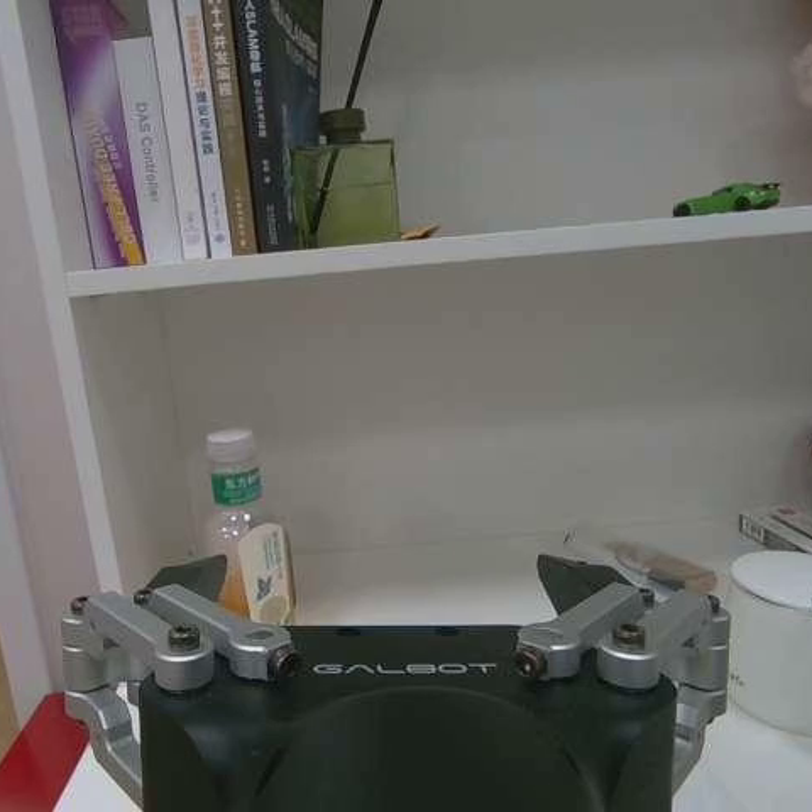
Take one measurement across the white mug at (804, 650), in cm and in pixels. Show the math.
Actual size ≈ 12.4 cm
Endpoints: (798, 552), (810, 736)
Size in pixels = √((810 − 798)² + (736 − 552)²) = 184 px
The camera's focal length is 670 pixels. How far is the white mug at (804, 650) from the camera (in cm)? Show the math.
Distance from the camera = focal length × actual size ÷ size in pixels = 670 × 12.4 ÷ 184 = 45.2 cm
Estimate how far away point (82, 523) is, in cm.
79.0
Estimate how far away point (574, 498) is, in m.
0.781
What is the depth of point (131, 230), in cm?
53.4
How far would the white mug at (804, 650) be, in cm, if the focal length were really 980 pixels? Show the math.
Distance from the camera = focal length × actual size ÷ size in pixels = 980 × 12.4 ÷ 184 = 66.0 cm
